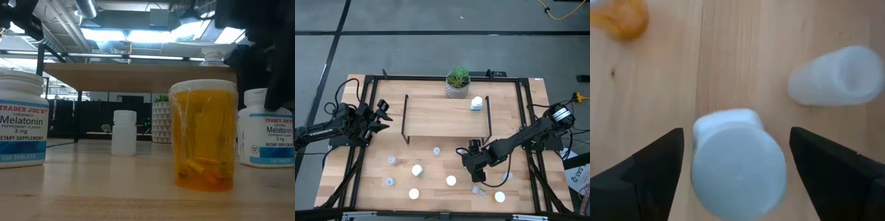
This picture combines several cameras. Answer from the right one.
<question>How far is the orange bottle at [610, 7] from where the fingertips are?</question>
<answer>My estimate: 10.0 centimeters.</answer>
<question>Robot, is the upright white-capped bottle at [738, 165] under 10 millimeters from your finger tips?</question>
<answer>No.</answer>
